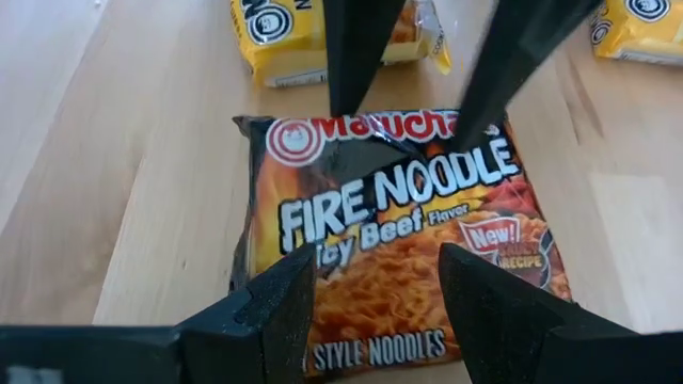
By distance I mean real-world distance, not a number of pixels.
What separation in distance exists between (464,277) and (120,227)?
0.150 m

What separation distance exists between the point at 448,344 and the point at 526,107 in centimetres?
15.2

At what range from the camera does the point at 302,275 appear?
0.277 ft

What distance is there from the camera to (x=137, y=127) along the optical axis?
0.582 ft

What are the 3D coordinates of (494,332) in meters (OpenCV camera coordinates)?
(0.032, 0.029, 0.073)

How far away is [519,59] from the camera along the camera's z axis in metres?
0.104

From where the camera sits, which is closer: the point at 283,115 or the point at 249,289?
the point at 249,289

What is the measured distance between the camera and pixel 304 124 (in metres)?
0.147

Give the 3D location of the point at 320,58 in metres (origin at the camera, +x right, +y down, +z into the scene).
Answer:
(-0.012, -0.072, 0.180)

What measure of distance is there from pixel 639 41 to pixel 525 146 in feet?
0.346

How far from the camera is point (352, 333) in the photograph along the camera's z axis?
12.3cm

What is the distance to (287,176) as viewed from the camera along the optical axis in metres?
0.140

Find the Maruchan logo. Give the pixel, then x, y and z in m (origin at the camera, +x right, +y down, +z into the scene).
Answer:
(321,140), at (-0.010, -0.023, 0.145)

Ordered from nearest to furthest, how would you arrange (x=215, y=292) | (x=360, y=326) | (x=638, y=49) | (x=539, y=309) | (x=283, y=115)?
(x=539, y=309) < (x=360, y=326) < (x=215, y=292) < (x=283, y=115) < (x=638, y=49)

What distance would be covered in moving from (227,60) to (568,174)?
0.203m

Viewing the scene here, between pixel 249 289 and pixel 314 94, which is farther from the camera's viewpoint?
pixel 314 94

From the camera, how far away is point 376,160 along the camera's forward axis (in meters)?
0.143

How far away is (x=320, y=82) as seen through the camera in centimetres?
19.9
